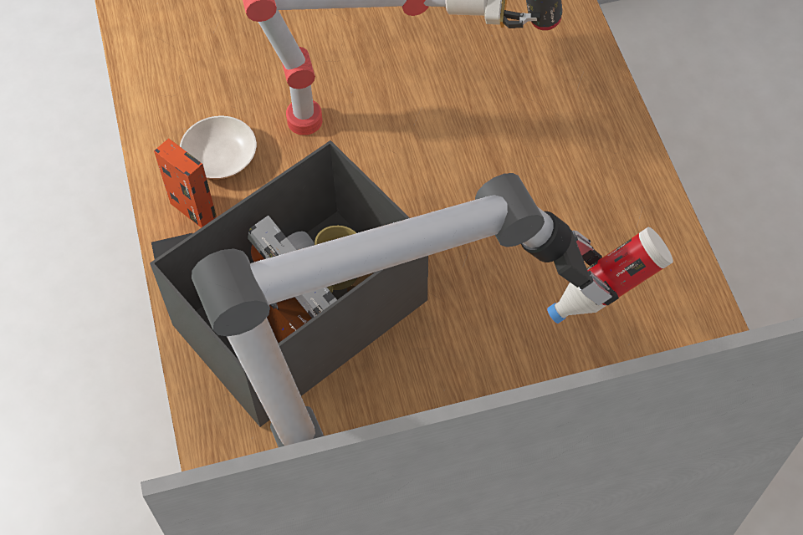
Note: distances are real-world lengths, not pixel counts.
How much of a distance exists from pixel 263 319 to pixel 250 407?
0.620 m

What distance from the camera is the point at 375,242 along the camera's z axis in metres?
1.558

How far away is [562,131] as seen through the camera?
7.887ft

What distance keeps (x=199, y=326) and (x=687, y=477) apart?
2.867 feet

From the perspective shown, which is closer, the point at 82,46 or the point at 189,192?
the point at 189,192

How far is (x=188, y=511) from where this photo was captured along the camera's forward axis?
1.644 m

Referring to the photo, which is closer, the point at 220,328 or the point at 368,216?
the point at 220,328

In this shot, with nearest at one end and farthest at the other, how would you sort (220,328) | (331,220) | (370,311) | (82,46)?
(220,328), (370,311), (331,220), (82,46)

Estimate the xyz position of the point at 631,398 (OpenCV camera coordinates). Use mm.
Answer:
(322, 184, 1718)

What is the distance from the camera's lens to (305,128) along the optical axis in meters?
2.383

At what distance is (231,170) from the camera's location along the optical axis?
7.741 feet

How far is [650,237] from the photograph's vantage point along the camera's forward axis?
183.2cm

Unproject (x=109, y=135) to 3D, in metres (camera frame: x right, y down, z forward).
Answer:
(-0.768, -0.349, 3.225)

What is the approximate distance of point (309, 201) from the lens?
2.214m

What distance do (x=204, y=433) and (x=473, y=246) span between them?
60.0 cm

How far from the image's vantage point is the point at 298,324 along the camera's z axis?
206.4 centimetres

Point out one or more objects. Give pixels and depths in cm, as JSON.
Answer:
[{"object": "jar", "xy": [546, 12], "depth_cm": 227.0}, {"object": "bottle", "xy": [617, 272], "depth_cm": 185.1}]

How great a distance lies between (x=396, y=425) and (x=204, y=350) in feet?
1.916
